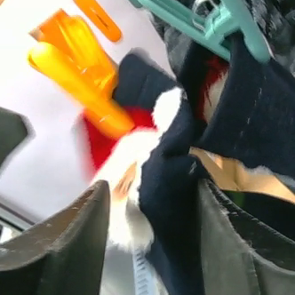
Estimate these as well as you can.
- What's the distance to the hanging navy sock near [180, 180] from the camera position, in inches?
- roughly 4.8 in
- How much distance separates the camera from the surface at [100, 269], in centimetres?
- roughly 12.3 cm
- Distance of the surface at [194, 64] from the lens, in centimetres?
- roughly 13.9 cm
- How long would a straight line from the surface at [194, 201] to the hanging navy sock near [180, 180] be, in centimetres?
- roughly 1.3 cm
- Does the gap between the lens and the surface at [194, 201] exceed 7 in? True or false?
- false
